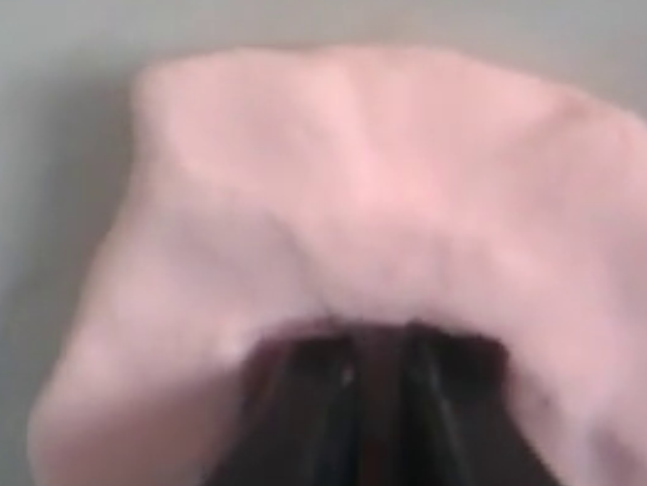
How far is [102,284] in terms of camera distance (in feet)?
0.383

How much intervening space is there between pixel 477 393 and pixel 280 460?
0.021m

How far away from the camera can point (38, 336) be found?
136 millimetres

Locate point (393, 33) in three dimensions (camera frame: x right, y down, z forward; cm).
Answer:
(0.7, -2.0, 11.4)

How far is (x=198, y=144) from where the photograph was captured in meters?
0.110

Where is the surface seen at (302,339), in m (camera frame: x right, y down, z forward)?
(-0.002, 0.009, 0.116)

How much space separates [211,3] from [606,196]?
0.041 metres

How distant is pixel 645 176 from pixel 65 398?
59mm

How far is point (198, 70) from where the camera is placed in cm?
11.2

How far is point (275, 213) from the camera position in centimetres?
11.0

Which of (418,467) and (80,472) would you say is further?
(80,472)

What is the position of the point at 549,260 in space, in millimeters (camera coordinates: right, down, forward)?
(21, 2, 112)

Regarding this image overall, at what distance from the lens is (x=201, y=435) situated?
0.120m

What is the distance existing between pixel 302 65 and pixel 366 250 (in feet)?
0.059

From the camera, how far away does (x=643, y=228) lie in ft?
0.363

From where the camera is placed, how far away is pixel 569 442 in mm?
118

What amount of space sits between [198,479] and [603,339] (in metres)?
0.041

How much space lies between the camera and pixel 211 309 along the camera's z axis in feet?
0.378
